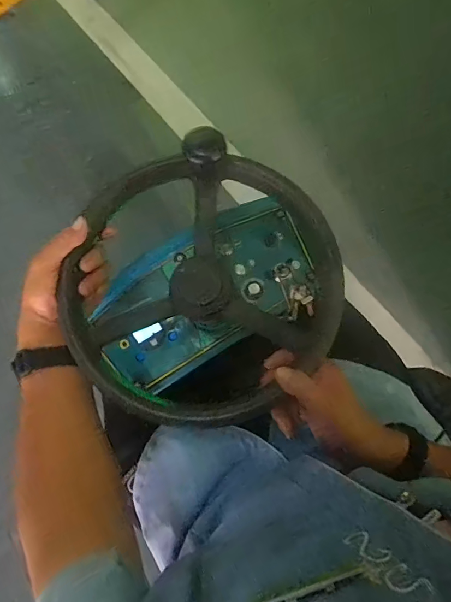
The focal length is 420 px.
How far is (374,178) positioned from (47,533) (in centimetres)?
142.7

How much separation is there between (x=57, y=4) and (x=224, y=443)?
2614 millimetres

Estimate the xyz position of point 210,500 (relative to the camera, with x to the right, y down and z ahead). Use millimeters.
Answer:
(-20, 259, 542)

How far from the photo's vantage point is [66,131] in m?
1.911

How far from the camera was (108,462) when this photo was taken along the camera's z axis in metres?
0.433

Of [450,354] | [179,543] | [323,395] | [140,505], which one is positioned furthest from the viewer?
[450,354]

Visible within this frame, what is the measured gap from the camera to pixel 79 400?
0.444m

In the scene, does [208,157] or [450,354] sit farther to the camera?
[450,354]

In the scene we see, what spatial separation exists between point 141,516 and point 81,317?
32.2 centimetres

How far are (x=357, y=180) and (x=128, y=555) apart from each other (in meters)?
1.469

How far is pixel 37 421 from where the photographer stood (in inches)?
16.36

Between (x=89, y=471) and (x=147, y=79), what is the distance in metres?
1.992

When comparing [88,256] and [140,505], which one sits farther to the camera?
[140,505]

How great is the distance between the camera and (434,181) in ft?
3.904

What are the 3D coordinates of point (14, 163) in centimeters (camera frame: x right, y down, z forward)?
(-97.5, -63.7, 192.3)

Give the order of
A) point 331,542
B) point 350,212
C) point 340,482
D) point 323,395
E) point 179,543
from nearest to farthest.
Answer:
point 331,542 < point 340,482 < point 323,395 < point 179,543 < point 350,212

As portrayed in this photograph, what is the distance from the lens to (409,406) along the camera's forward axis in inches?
23.73

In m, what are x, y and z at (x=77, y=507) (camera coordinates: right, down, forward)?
(-0.141, 0.197, 0.399)

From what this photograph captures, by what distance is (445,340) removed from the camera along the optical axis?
4.659 feet

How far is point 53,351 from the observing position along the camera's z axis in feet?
1.476

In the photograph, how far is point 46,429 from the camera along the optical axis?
417mm

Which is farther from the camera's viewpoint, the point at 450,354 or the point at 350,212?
the point at 350,212

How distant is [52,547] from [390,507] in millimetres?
293
